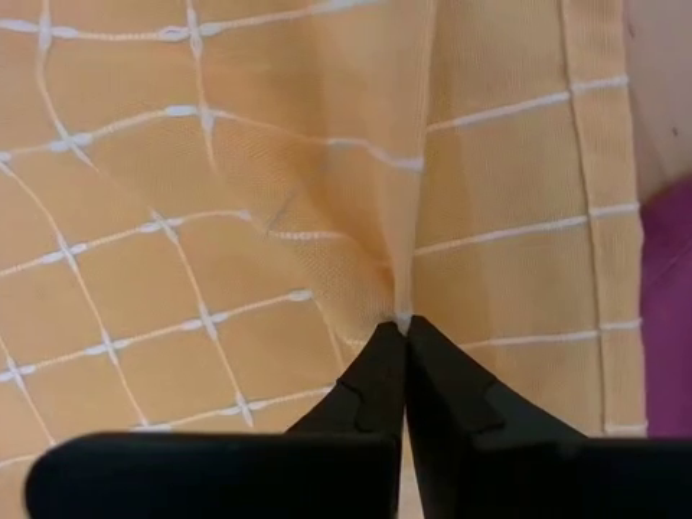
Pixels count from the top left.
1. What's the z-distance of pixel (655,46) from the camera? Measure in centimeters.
Around 10.6 cm.
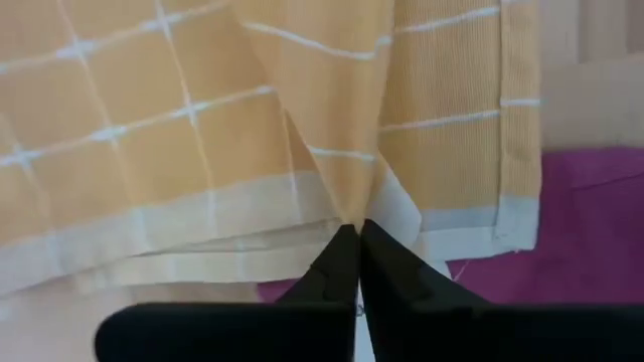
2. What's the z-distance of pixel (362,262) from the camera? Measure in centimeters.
Around 8.9 cm.
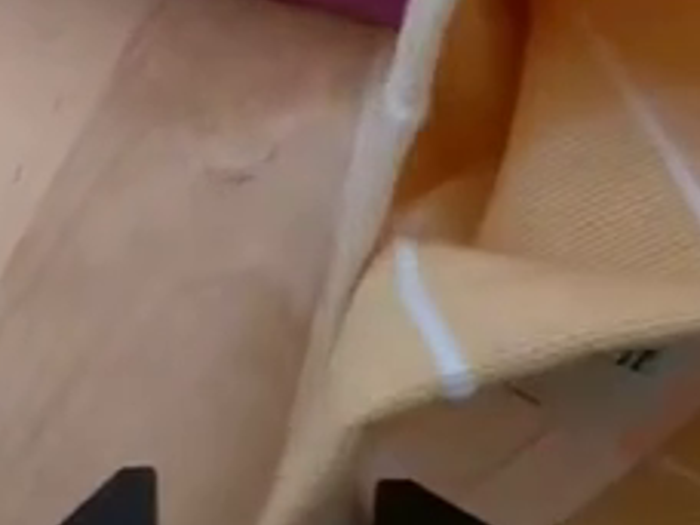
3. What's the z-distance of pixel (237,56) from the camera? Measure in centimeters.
Around 18.3 cm.
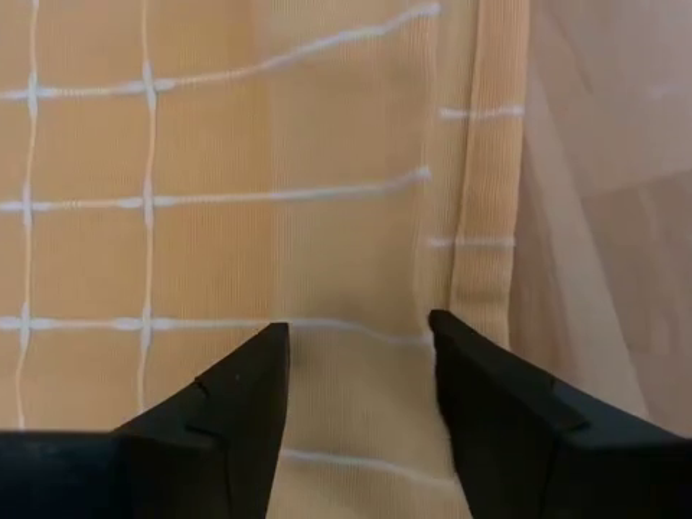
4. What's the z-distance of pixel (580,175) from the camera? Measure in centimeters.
Around 10.8 cm.
